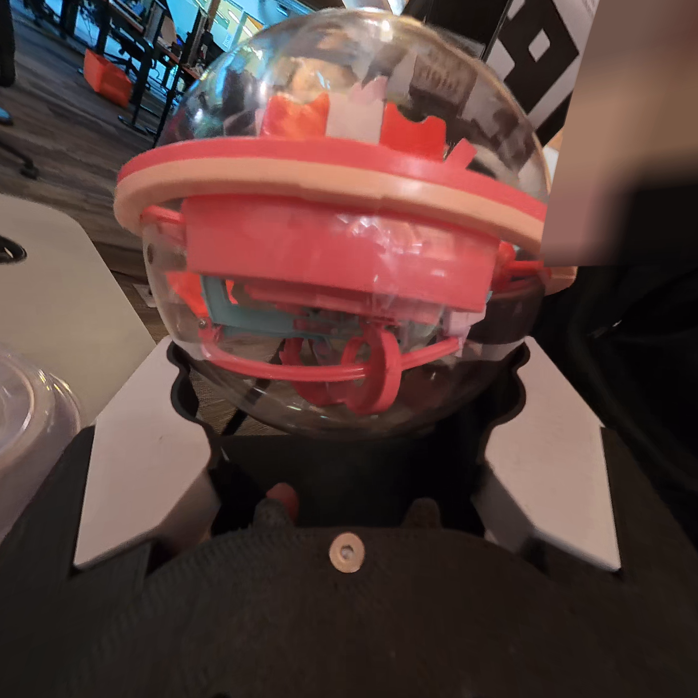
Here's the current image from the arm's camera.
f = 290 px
Operator: From the camera's point of view, is pixel [179, 247] or pixel [353, 482] farther away?
Robot: Comparing pixel [353, 482] with pixel [179, 247], the object at greater depth is pixel [353, 482].
Operator: From the camera's point of view, is pixel [479, 520] or pixel [222, 221] farther away?
Robot: Comparing pixel [222, 221] with pixel [479, 520], the object at greater depth is pixel [479, 520].
Operator: From the camera's point of view, is pixel [65, 8] or pixel [133, 413] farther away?
Robot: Comparing pixel [133, 413] with pixel [65, 8], the object at greater depth is pixel [65, 8].
Operator: I want to know how far pixel [47, 427] is from the camera.
Robot: The range from the camera to pixel [47, 427] is 124 mm.
